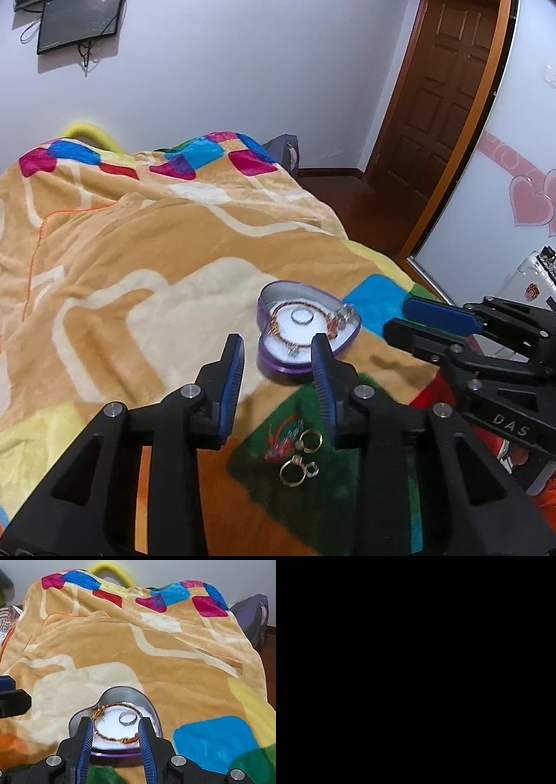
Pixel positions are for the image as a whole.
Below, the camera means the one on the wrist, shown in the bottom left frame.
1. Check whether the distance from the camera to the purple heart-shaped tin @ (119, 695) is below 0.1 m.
nope
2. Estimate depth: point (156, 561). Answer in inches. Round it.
The depth is 49 in.
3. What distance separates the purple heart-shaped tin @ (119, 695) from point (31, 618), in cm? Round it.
Estimated: 49 cm.
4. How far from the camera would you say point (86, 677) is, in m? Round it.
About 0.30 m.
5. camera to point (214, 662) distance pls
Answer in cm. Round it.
35 cm or so.
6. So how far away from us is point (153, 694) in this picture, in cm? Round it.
27 cm from the camera.
